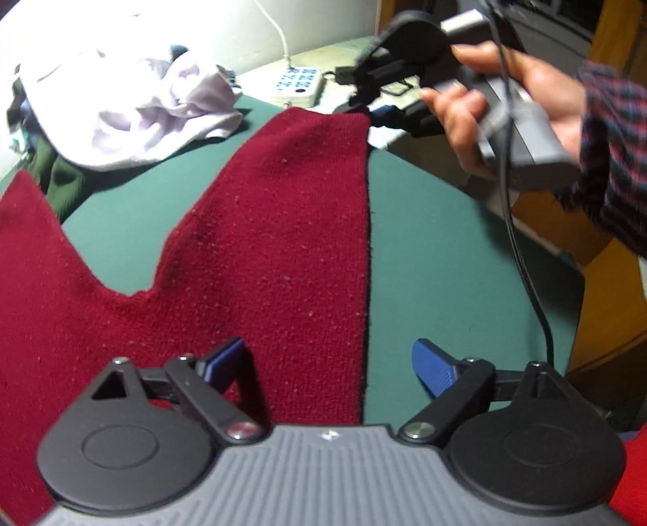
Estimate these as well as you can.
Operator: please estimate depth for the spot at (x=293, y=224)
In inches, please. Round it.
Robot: Maybe 8in.
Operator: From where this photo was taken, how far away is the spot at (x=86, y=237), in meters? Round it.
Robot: Depth: 0.20m.
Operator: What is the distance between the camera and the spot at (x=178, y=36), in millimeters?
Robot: It's about 456mm away.
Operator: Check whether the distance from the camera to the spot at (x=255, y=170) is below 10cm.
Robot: no
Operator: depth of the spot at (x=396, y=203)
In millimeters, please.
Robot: Close to 230mm.
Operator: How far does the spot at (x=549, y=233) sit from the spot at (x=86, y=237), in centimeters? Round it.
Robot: I'd say 151cm.
